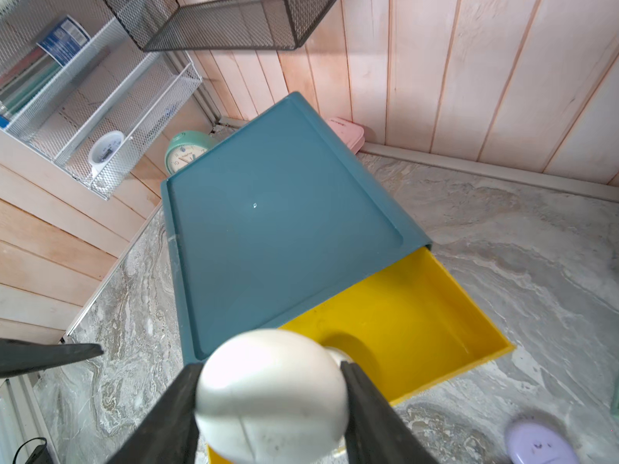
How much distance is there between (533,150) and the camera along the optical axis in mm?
417

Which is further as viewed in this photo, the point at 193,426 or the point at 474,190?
the point at 474,190

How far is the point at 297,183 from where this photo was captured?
0.754 ft

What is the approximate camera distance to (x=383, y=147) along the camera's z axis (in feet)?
1.668

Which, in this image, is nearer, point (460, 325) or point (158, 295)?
point (460, 325)

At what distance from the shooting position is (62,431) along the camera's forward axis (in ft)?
1.368

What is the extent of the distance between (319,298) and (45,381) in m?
0.685

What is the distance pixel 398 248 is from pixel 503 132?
13.95 inches

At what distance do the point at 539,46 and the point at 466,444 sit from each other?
0.414 m

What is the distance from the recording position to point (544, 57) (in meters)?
0.333

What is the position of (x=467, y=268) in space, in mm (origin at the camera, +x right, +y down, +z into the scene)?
(206, 45, 378)

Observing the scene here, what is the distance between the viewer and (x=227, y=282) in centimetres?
20.4

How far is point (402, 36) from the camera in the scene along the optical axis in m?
0.382

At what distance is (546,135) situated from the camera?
397mm

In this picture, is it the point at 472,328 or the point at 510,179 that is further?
the point at 510,179

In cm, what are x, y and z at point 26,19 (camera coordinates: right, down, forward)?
(-43.2, -30.4, 33.3)

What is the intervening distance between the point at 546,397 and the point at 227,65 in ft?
2.358

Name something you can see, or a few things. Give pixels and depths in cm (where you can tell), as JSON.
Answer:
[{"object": "yellow drawer", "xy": [419, 321]}, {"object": "white case", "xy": [270, 405], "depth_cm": 7.6}]
